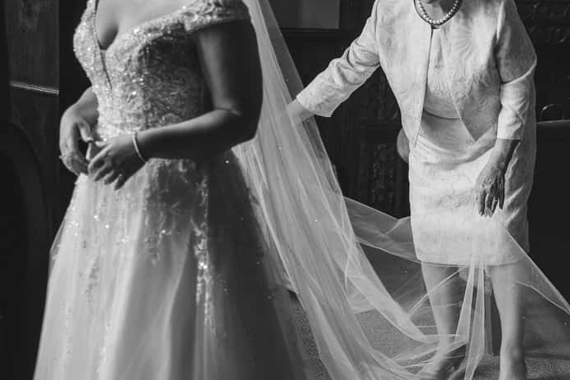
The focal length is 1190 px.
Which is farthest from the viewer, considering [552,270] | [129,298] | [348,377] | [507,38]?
[552,270]

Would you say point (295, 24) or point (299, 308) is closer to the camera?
point (299, 308)

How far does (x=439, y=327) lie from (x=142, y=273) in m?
1.81

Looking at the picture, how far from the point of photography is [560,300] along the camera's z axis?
369 centimetres

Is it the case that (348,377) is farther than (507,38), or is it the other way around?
(507,38)

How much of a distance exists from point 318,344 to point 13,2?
2241 mm

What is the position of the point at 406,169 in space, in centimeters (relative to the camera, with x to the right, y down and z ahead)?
(61, -11, 599)

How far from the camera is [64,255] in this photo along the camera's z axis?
2601 mm

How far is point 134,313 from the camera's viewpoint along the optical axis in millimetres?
2422

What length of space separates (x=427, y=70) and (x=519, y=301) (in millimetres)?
815

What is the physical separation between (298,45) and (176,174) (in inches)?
150

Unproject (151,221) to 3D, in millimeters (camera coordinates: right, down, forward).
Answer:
(-270, 65, 2457)

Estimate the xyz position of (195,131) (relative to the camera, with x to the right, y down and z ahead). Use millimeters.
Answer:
(-177, -116, 2407)

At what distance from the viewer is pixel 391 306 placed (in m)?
3.91

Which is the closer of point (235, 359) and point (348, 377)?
point (235, 359)

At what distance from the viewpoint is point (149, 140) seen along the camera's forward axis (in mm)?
2394

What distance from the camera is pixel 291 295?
392 centimetres

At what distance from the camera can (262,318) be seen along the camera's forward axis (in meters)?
2.49

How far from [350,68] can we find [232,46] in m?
1.64

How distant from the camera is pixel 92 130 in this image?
2761 millimetres

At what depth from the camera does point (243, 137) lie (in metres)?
2.44

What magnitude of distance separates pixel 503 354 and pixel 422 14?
1.16 metres

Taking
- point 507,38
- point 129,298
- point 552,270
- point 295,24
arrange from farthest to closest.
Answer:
point 295,24 > point 552,270 > point 507,38 > point 129,298
